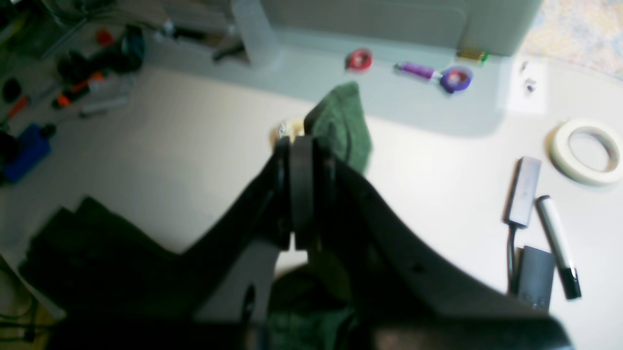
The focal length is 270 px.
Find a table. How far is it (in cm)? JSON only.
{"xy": [170, 145], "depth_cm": 57.4}
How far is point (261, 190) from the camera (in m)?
0.086
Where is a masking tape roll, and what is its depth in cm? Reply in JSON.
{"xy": [586, 151], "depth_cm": 42.6}
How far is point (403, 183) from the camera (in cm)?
45.3
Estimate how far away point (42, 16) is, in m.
0.870
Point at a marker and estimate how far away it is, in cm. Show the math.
Pixel: (558, 246)
Opposite edges: (542, 196), (576, 298)
Apparent size = sqrt((576 - 542)**2 + (298 - 196)**2) = 108 px
Real size ~ 14.1 cm
Distance = focal length * real size / apparent size = 270 * 14.1 / 108 = 35.2 cm
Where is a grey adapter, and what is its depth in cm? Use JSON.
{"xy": [523, 192], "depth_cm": 40.6}
